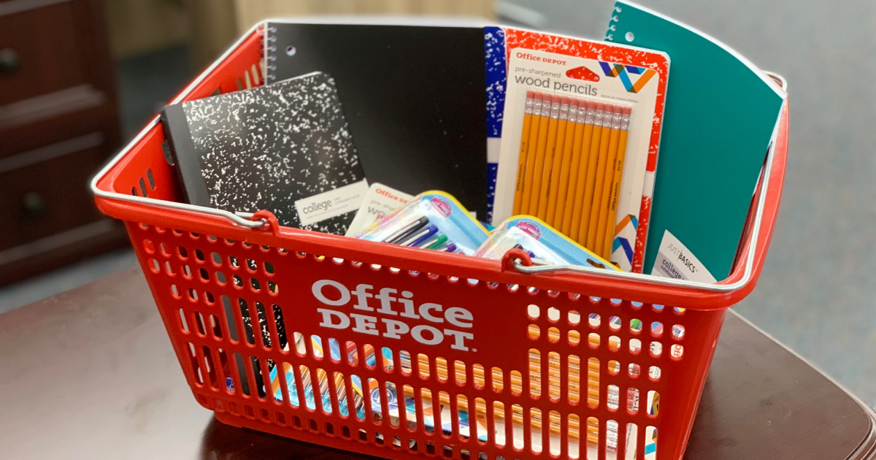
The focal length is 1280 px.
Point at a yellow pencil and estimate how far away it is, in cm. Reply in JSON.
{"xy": [616, 185], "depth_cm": 117.1}
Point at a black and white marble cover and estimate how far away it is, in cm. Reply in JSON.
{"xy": [266, 149], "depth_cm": 116.8}
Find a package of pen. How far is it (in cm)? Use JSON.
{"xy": [430, 225], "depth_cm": 112.0}
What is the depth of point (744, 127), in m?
1.056
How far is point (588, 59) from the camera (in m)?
1.155
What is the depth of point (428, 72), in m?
1.223
